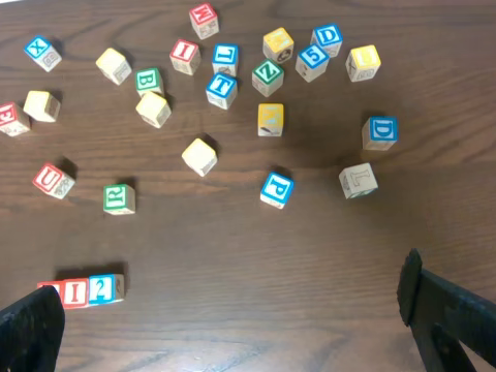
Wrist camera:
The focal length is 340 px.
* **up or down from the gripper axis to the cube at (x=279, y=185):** down
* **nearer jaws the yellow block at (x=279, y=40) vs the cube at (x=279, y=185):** cube
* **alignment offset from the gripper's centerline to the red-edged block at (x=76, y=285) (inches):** left: 6.5 / down: 7.4
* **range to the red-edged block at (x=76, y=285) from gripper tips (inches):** 13.1
